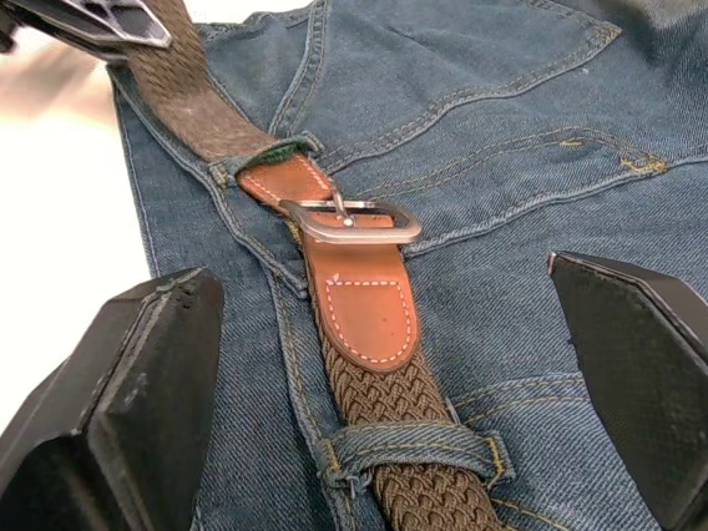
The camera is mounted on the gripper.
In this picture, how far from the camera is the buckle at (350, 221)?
17.0 cm
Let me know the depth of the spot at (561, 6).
29.5 cm
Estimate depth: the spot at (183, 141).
21.6 cm
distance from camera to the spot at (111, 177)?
22.1 cm
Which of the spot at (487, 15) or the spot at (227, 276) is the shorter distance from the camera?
the spot at (227, 276)
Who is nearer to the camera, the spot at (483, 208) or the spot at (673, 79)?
the spot at (483, 208)
